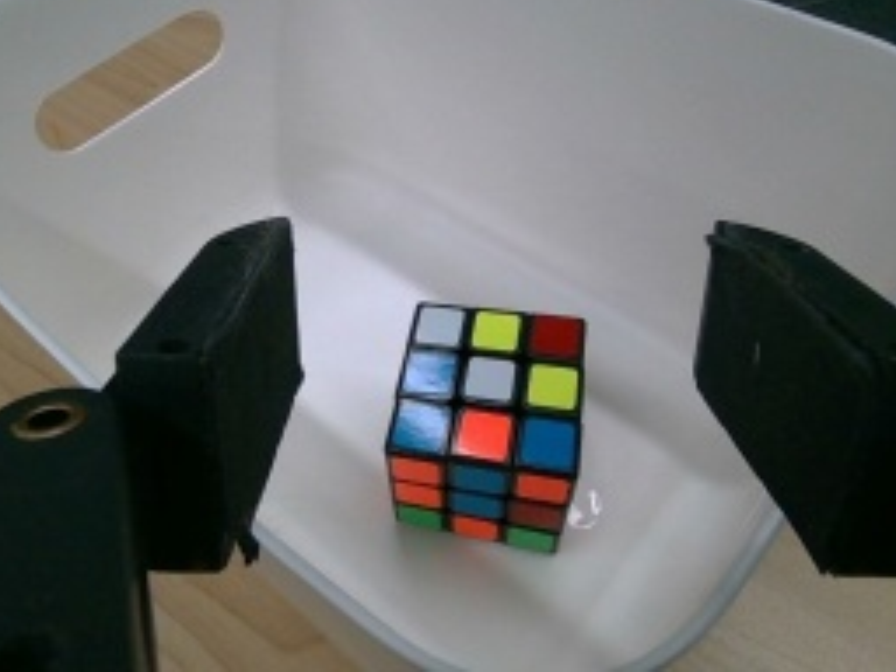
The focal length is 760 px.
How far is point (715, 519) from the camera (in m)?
0.257
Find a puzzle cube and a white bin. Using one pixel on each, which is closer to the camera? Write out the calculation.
Puzzle cube: pixel (484, 414), depth: about 22.3 cm
White bin: pixel (502, 103), depth: about 29.1 cm
Comparison: 22.3 < 29.1
Closer to the camera: puzzle cube
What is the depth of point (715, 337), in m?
0.100
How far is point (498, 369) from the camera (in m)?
0.233
